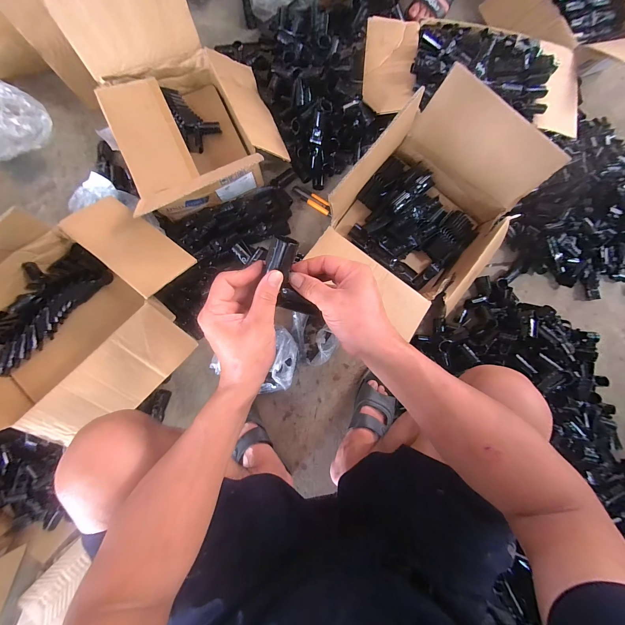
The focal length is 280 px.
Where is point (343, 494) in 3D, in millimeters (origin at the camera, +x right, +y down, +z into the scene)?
(53, 309, 476)

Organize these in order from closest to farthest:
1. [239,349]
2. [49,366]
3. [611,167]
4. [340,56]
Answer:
[239,349], [49,366], [340,56], [611,167]

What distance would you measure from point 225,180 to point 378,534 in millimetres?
743

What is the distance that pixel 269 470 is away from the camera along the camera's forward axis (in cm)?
61.8

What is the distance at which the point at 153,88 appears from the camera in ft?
2.263

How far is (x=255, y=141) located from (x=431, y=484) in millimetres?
756

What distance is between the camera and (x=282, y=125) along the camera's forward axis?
0.785m

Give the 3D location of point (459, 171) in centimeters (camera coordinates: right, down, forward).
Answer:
(36.5, -35.0, 69.6)

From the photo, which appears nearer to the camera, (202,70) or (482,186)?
(482,186)

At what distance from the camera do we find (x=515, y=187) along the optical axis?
643 millimetres

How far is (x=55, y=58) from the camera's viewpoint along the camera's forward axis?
2.326 feet

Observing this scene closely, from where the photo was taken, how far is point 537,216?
2.628ft

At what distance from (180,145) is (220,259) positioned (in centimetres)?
27.7

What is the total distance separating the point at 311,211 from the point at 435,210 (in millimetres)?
329

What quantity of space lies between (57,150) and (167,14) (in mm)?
459

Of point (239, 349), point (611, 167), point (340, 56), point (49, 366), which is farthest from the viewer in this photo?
point (611, 167)

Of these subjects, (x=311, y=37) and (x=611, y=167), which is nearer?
(x=311, y=37)

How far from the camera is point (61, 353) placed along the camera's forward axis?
0.637 meters

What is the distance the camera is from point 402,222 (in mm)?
716

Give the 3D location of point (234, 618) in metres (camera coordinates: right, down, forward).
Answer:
(-0.099, 0.388, 0.356)

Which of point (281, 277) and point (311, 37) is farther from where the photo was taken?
point (311, 37)

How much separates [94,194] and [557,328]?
1177 mm

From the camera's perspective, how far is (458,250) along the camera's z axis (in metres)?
0.750
